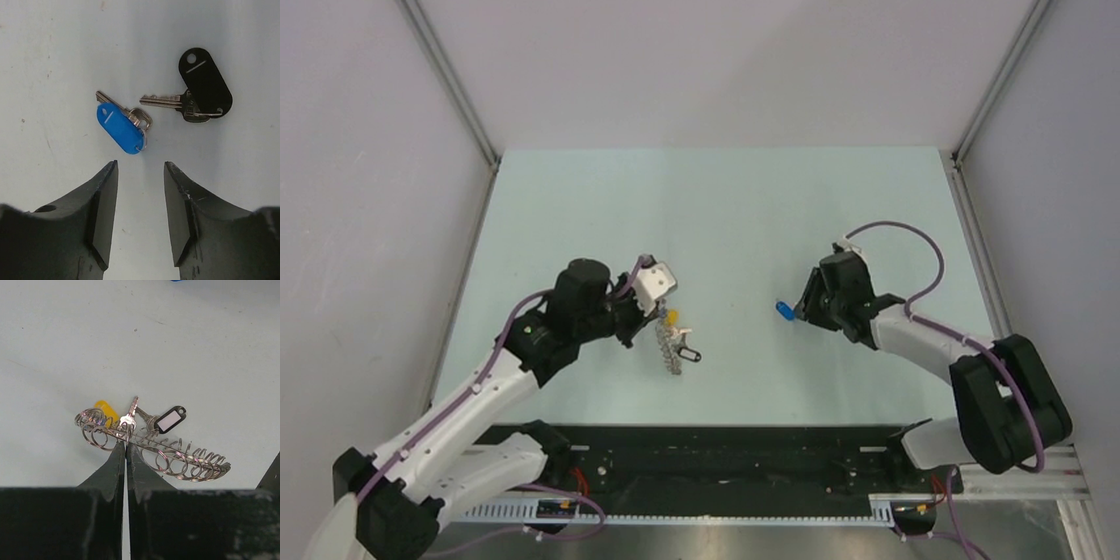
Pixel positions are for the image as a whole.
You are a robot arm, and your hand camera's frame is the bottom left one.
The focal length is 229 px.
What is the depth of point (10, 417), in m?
0.343
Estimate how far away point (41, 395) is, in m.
0.339
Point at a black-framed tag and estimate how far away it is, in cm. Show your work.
Location: (170, 419)
Edge pixels: (157, 429), (184, 409)
Size in pixels = √((184 - 157)² + (429 - 409)²) = 34 px
True size ≈ 4.6 cm
Distance from the camera = focal length · true size / size in pixels = 229 · 4.6 / 34 = 31.0 cm
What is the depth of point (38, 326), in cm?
35.2
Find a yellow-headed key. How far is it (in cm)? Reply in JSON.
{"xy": [105, 409], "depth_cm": 31.3}
